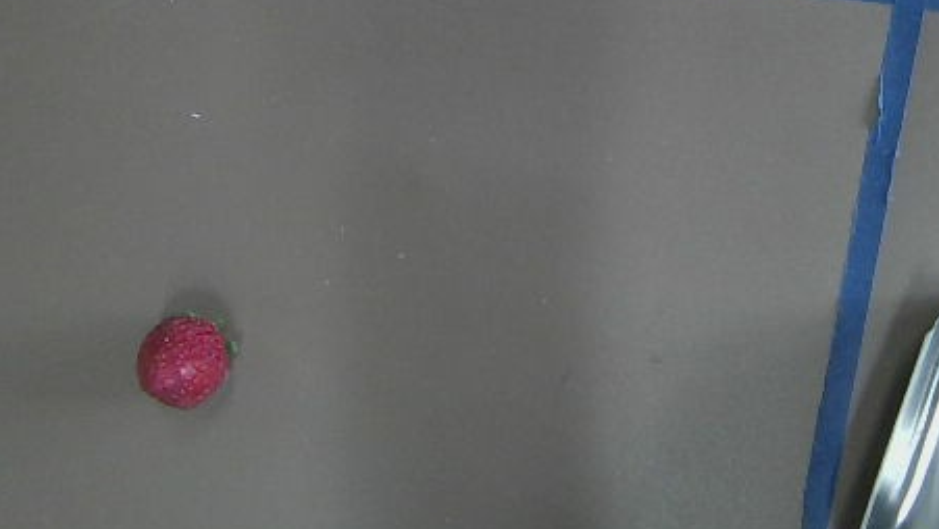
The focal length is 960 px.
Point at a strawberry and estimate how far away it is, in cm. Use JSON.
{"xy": [184, 359], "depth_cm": 33.4}
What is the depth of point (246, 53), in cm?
34.7
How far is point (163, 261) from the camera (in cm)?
35.6
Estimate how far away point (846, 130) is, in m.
0.32
